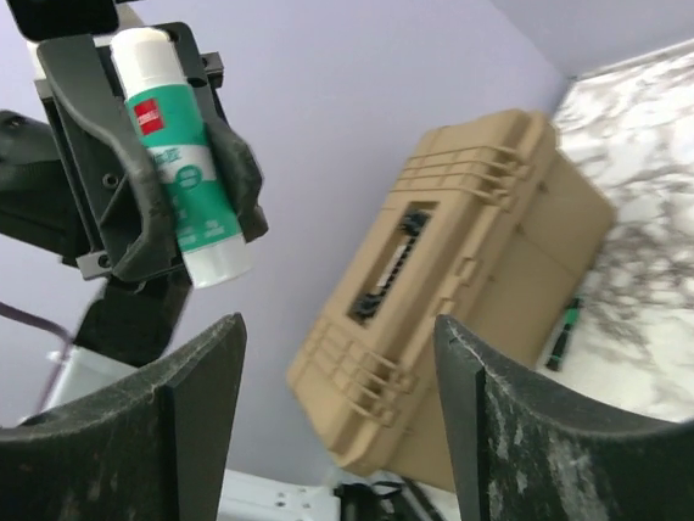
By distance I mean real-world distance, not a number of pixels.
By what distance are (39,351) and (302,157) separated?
18.76 inches

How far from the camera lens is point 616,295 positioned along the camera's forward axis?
545mm

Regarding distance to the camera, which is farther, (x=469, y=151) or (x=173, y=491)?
(x=469, y=151)

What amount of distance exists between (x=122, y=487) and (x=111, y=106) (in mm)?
144

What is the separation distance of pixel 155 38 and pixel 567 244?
541mm

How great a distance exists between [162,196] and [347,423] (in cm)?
40.7

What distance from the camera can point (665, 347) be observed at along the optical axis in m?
0.465

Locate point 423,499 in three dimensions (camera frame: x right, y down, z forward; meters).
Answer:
(0.102, 0.319, 0.627)

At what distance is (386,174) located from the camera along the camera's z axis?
80.8 centimetres

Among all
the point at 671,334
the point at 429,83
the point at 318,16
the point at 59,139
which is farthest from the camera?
the point at 429,83

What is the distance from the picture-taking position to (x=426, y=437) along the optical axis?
20.70 inches

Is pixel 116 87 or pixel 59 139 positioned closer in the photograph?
pixel 116 87

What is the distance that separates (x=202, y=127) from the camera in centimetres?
14.5

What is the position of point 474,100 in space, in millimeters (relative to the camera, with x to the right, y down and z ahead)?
(225, -283, 840)

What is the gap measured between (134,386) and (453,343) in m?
0.073

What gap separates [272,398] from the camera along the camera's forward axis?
801 millimetres

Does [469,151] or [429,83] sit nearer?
[469,151]

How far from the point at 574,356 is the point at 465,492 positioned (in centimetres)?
50.8

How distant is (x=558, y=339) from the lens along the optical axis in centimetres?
57.3

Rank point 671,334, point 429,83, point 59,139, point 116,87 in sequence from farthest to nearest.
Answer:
point 429,83 > point 671,334 > point 59,139 > point 116,87

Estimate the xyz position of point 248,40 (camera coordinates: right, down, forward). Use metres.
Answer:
(-0.145, -0.326, 0.710)

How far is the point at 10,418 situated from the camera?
68.0cm

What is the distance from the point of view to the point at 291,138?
0.750 m
